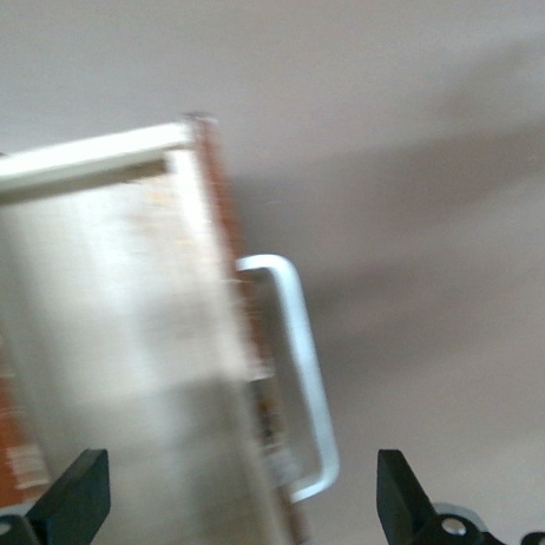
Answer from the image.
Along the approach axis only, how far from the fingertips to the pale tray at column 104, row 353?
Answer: 13.2 centimetres
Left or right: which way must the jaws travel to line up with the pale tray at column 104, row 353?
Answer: left
